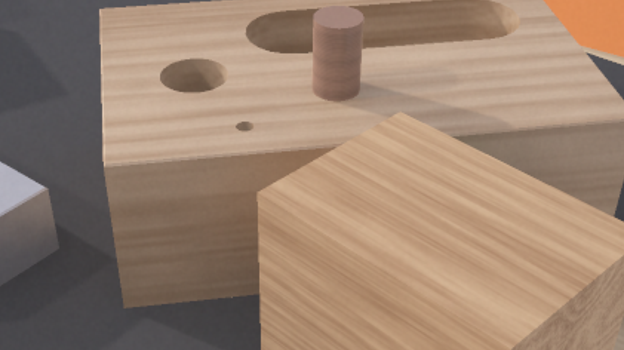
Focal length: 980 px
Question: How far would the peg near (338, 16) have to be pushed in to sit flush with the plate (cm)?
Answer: 2.0 cm

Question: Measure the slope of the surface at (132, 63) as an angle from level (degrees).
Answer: 0 deg

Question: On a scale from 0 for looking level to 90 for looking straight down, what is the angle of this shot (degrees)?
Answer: 35 deg

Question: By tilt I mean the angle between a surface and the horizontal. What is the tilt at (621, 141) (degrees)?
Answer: 90 deg

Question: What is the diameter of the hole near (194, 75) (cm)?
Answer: 1.8 cm

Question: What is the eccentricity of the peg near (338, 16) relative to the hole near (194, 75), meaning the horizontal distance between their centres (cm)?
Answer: 3.8 cm

